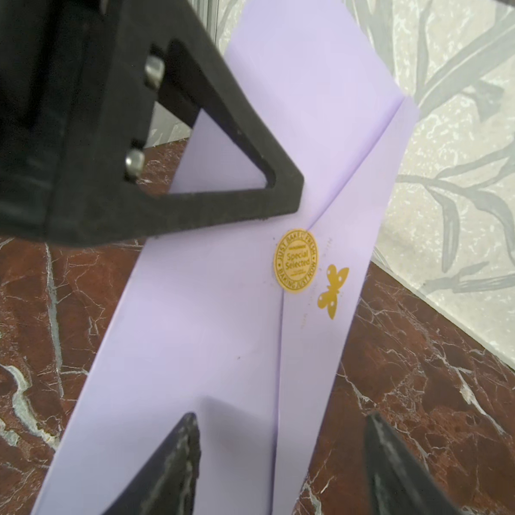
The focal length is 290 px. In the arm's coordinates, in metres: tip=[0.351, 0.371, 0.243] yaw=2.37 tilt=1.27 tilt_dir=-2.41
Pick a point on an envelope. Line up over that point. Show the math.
Envelope: at (219, 346)
Going straight down, the gripper lands at: (262, 456)
Offset right in the image ≈ -0.024 m
Offset up in the image ≈ 0.023 m
Image right, in the arm's axes = (cos(yaw), sin(yaw)) = (cos(2.37), sin(2.37)) = (-0.717, 0.697)
Image up, in the arm's axes = (-sin(yaw), cos(yaw)) = (-0.697, -0.717)
Move = offset right * image right + offset up * image up = -0.024 * (-0.717, 0.697) + 0.023 * (-0.697, -0.717) = (0.001, -0.033) m
New position = tip + move = (0.351, 0.371) + (0.001, -0.033) = (0.352, 0.338) m
Length of the move = sqrt(0.001^2 + (-0.033)^2) = 0.033 m
Lined up to begin with (within 0.02 m)? 0.033 >= 0.02, so no
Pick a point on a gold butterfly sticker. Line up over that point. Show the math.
Gold butterfly sticker: at (328, 301)
Going straight down, the gripper lands at: (262, 456)
Offset right in the image ≈ 0.023 m
Offset up in the image ≈ 0.054 m
Image right, in the arm's axes = (cos(yaw), sin(yaw)) = (cos(2.37), sin(2.37)) = (-0.717, 0.697)
Image up, in the arm's axes = (-sin(yaw), cos(yaw)) = (-0.697, -0.717)
Move = offset right * image right + offset up * image up = 0.023 * (-0.717, 0.697) + 0.054 * (-0.697, -0.717) = (-0.054, -0.023) m
New position = tip + move = (0.351, 0.371) + (-0.054, -0.023) = (0.297, 0.348) m
Length of the move = sqrt((-0.054)^2 + (-0.023)^2) = 0.059 m
Lined up to begin with (within 0.02 m)? 0.059 >= 0.02, so no
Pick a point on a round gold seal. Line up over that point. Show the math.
Round gold seal: at (296, 252)
Going straight down, the gripper lands at: (262, 456)
Offset right in the image ≈ 0.002 m
Offset up in the image ≈ 0.058 m
Image right, in the arm's axes = (cos(yaw), sin(yaw)) = (cos(2.37), sin(2.37)) = (-0.717, 0.697)
Image up, in the arm's axes = (-sin(yaw), cos(yaw)) = (-0.697, -0.717)
Move = offset right * image right + offset up * image up = 0.002 * (-0.717, 0.697) + 0.058 * (-0.697, -0.717) = (-0.042, -0.040) m
New position = tip + move = (0.351, 0.371) + (-0.042, -0.040) = (0.309, 0.331) m
Length of the move = sqrt((-0.042)^2 + (-0.040)^2) = 0.058 m
Lined up to begin with (within 0.02 m)? 0.058 >= 0.02, so no
